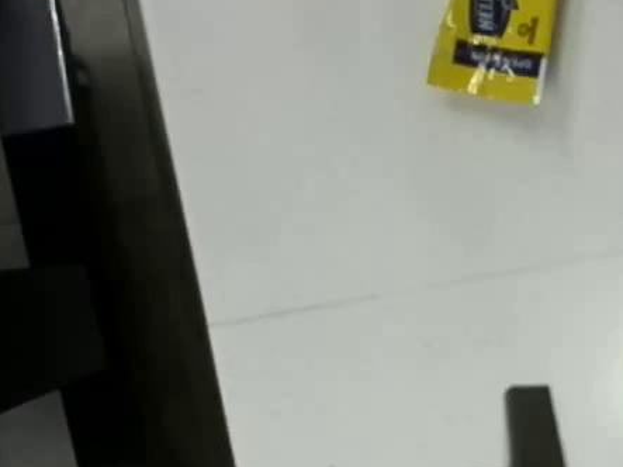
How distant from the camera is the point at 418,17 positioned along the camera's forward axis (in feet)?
0.872

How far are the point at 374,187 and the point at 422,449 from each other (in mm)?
71

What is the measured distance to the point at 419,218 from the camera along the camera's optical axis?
0.880 feet

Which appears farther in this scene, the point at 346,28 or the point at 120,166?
the point at 120,166

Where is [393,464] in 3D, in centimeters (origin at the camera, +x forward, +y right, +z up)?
(27.2, 2.2, -6.2)

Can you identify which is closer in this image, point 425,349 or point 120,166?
point 425,349

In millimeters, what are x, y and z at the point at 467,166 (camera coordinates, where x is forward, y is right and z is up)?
(266, 40, 17)

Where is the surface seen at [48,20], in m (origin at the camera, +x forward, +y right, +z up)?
(1.108, -0.257, 0.210)

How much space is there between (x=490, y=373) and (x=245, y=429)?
6.7cm

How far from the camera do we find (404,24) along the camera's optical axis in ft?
0.874

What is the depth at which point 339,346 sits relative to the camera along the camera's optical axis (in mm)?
272

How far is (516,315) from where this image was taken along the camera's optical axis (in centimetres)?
26.6

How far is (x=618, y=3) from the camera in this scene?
10.21 inches

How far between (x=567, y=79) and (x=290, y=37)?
7.1 centimetres

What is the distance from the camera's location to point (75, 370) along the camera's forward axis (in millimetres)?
974

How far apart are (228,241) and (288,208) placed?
0.71 inches

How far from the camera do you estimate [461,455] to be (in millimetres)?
269

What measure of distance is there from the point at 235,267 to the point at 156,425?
36.97 inches

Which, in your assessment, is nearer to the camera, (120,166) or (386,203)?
(386,203)

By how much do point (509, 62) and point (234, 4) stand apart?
0.233 feet

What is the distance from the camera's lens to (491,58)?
0.855 feet
